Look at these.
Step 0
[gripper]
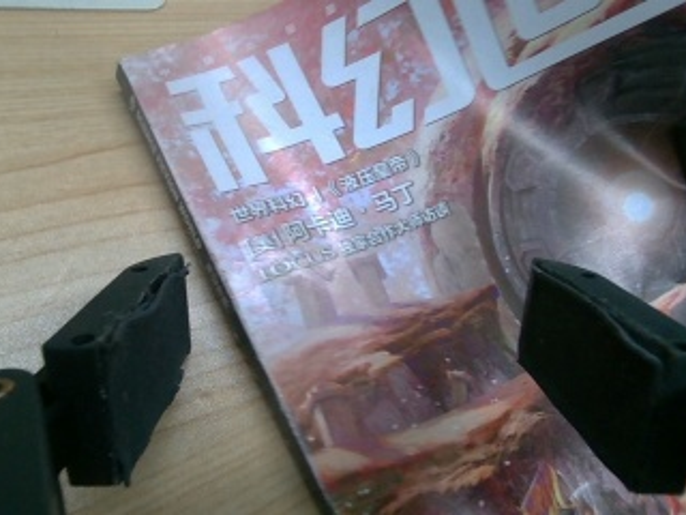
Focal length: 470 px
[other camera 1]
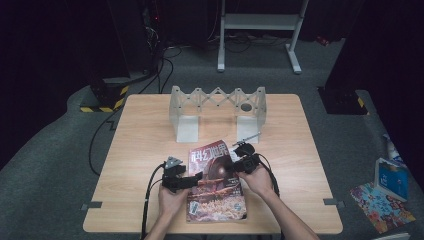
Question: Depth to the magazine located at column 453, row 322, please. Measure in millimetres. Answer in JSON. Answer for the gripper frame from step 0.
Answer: {"estimate_mm": 108}

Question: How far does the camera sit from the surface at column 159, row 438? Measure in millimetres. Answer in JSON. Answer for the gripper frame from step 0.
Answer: {"estimate_mm": 91}

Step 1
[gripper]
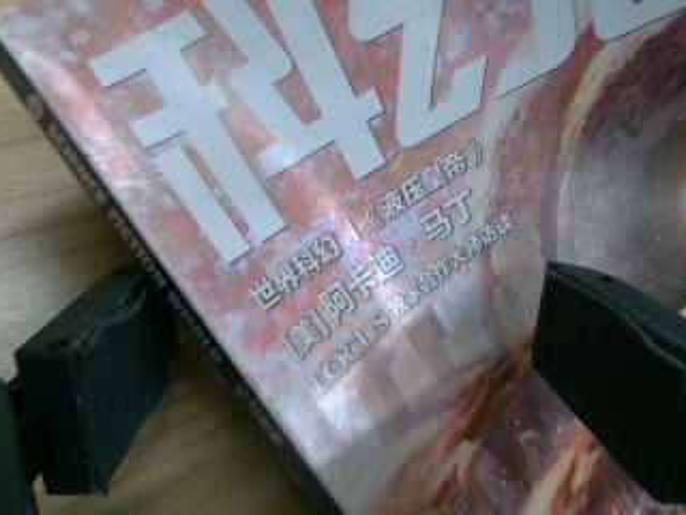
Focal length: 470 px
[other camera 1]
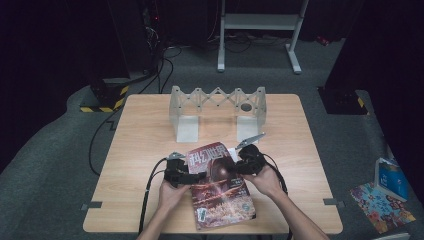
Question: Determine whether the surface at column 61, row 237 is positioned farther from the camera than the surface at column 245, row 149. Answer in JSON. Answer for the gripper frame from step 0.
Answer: {"estimate": false}

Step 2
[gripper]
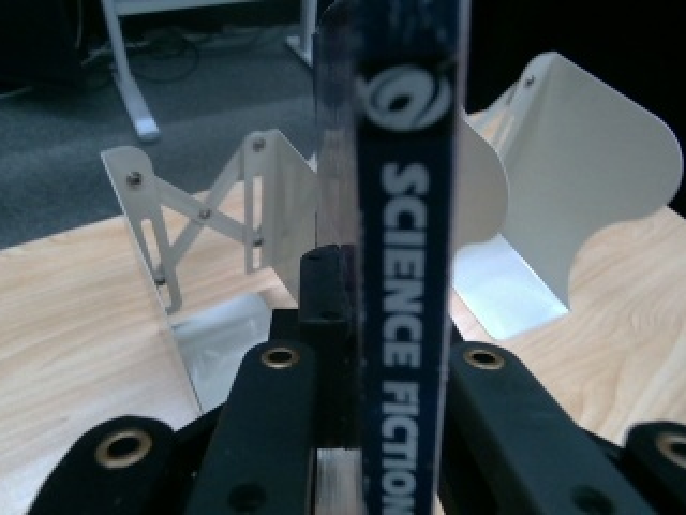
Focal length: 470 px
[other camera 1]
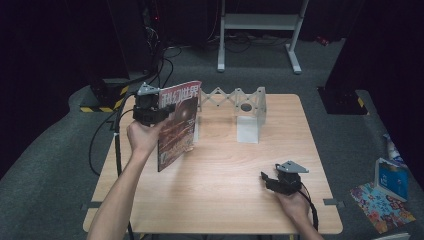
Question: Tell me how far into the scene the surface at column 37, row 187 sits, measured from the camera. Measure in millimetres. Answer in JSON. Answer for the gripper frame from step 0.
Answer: {"estimate_mm": 109}

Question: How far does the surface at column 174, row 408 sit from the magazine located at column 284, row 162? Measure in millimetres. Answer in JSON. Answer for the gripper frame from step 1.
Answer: {"estimate_mm": 57}

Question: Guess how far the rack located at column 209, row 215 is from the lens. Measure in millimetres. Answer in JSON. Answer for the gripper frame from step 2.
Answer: {"estimate_mm": 309}

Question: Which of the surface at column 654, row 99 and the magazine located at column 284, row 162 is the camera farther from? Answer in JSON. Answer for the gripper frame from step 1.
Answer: {"estimate": "surface at column 654, row 99"}

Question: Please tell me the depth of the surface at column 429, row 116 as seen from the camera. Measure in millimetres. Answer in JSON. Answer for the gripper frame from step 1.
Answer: {"estimate_mm": 88}

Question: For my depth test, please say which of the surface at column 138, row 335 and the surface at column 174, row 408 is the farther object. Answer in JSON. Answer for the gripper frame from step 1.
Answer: {"estimate": "surface at column 174, row 408"}

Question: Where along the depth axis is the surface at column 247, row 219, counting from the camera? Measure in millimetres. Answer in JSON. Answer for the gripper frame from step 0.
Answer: {"estimate_mm": 118}

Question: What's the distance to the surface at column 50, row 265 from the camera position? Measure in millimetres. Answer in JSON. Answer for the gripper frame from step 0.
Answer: {"estimate_mm": 101}

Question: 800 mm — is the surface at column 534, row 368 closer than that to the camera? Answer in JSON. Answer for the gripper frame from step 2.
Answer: {"estimate": true}

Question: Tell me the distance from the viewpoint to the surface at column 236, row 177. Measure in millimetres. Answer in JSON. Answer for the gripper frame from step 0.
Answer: {"estimate_mm": 122}

